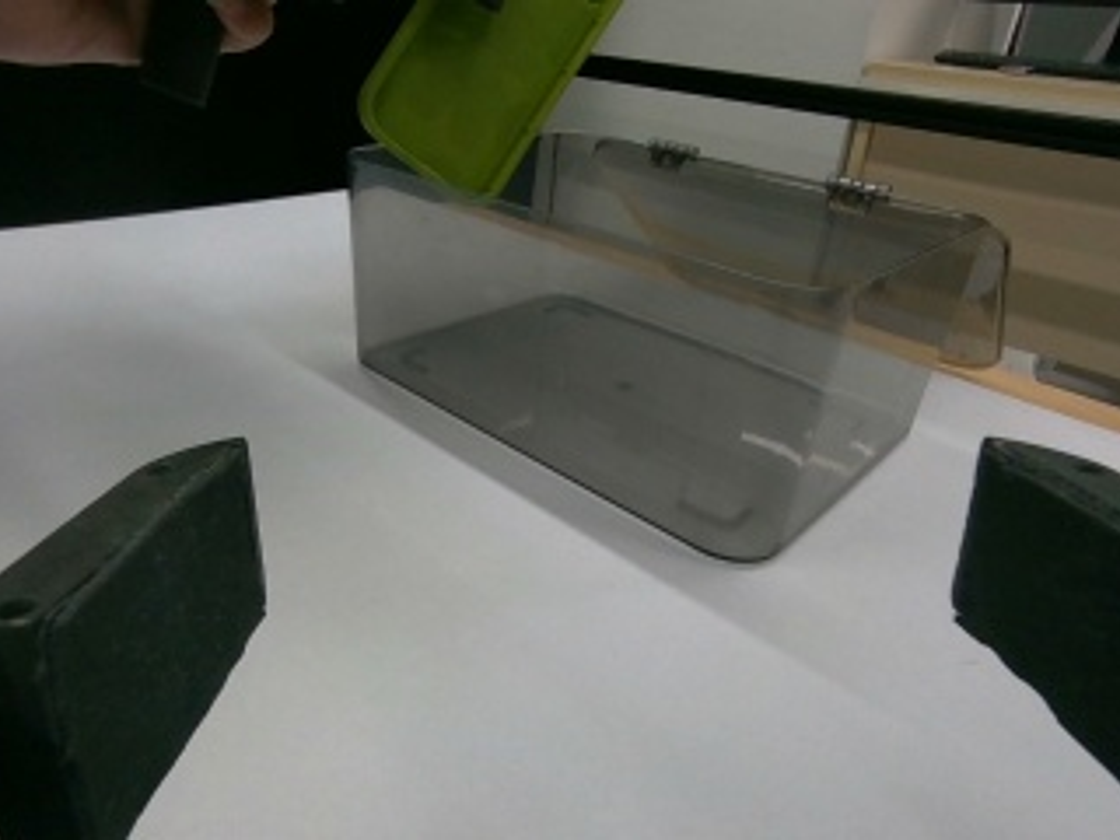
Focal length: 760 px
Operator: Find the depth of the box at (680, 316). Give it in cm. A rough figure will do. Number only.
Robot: 23
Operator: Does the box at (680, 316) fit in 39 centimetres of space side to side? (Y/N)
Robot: Y
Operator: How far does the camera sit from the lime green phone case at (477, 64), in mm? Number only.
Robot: 332
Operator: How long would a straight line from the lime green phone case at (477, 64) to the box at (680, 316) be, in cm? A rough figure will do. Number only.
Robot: 17
